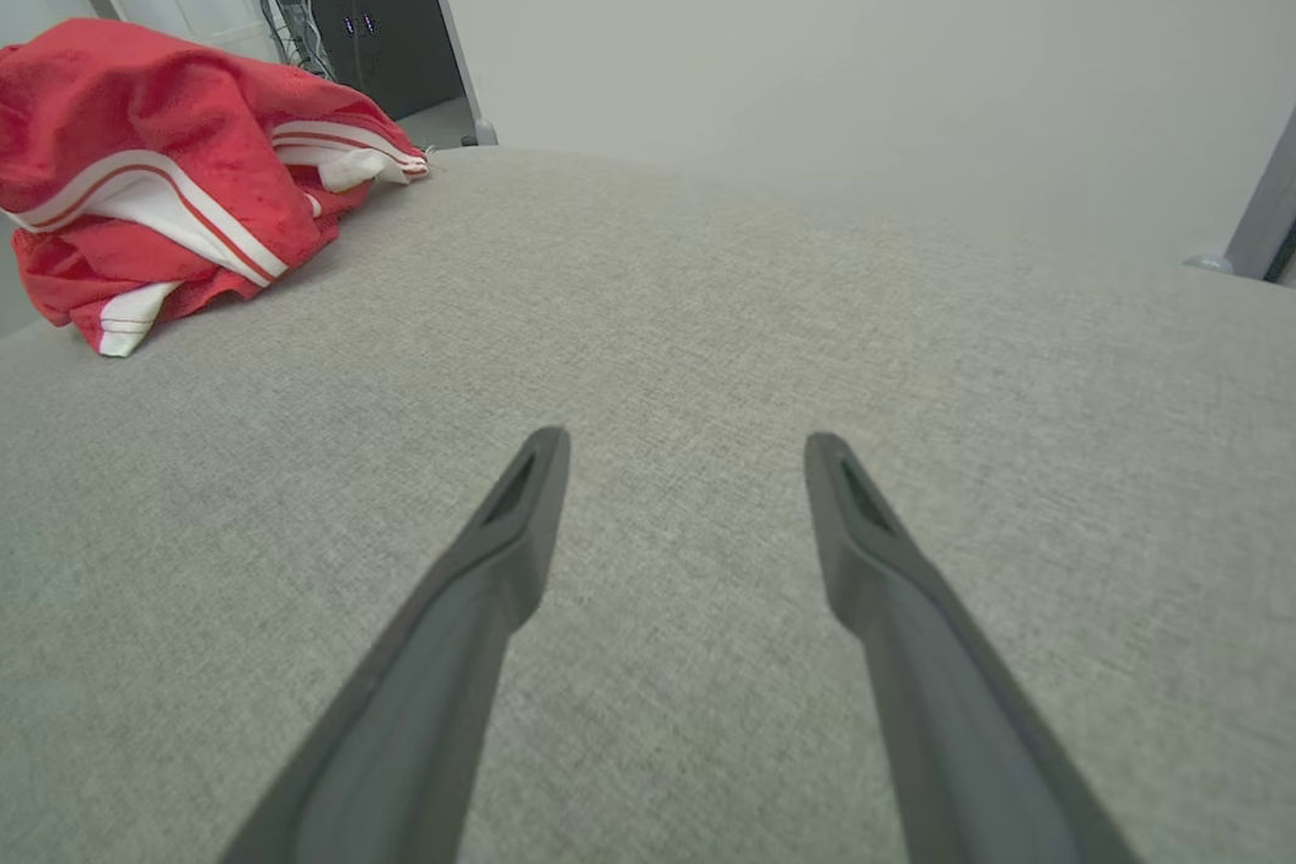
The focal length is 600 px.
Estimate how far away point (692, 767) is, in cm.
11.8
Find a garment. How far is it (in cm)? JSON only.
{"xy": [155, 175], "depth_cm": 27.1}
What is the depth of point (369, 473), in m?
0.187
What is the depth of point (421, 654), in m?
0.064
